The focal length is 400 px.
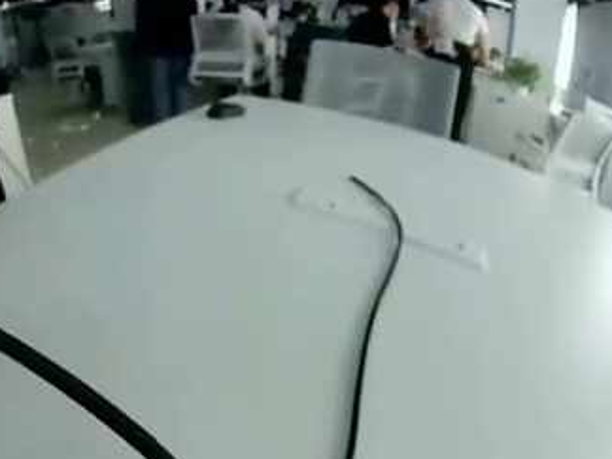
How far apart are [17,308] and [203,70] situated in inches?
112.46

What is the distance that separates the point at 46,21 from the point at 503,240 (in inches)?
209.41

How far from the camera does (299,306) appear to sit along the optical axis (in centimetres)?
40.8

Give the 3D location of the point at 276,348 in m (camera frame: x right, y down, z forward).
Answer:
(-0.025, 0.108, 0.354)

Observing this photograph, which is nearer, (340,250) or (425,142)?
(340,250)

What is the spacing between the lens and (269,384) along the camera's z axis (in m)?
0.32

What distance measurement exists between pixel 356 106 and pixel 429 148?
0.29 m

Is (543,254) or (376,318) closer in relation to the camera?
(376,318)

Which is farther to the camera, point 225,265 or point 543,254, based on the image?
point 543,254

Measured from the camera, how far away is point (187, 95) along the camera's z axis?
313.4cm

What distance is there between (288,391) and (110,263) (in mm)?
268

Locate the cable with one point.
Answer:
(80,397)

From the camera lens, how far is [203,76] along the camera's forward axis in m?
2.87

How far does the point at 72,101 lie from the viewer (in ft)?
12.96

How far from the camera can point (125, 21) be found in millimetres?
3000

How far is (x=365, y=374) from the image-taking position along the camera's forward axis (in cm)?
34.1

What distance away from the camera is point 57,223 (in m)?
0.50

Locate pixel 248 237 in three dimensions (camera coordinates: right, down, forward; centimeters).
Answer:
(-7.3, 1.0, 50.9)
